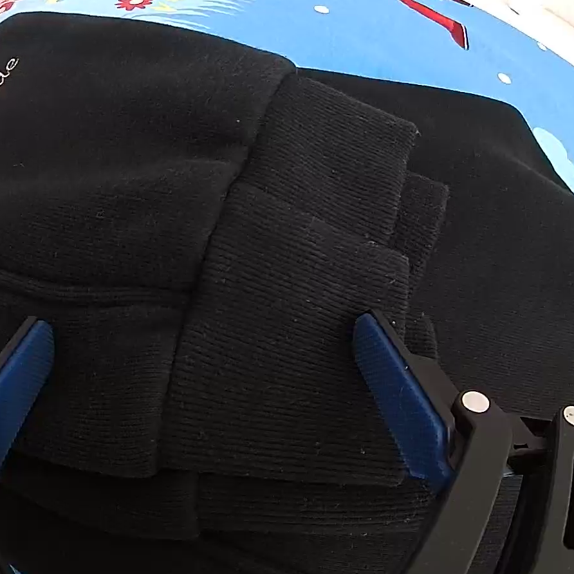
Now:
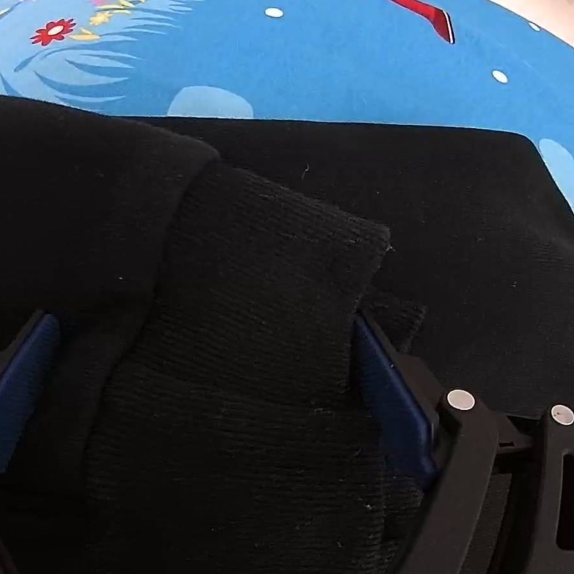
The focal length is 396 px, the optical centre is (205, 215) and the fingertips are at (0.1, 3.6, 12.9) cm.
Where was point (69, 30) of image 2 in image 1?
[149, 2]
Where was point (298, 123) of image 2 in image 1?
[344, 75]
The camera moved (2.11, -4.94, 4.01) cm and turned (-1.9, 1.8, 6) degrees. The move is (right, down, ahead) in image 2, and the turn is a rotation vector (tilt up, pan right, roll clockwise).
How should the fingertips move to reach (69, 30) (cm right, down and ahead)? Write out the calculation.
Same point in image 1: (149, 2)
Lens distortion: too large to triangulate
Depth by eye: about 24.6 cm
Right of the camera: about -9.6 cm
Down from the camera: about -13.1 cm
From the fingertips = (right, down, depth) - fingertips = (-9.6, -13.1, 24.6) - (0.1, 3.6, 12.9) = (-9.7, -16.7, 11.7) cm
Is that point where the fingertips would close? no
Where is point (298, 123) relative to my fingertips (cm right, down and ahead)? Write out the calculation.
Same point in image 1: (344, 75)
Lens distortion: too large to triangulate
Depth by eye: about 14.4 cm
Right of the camera: about 3.5 cm
Down from the camera: about -3.5 cm
From the fingertips = (right, down, depth) - fingertips = (3.5, -3.5, 14.4) - (0.1, 3.6, 12.9) = (3.4, -7.1, 1.5) cm
Is that point where the fingertips would close? no
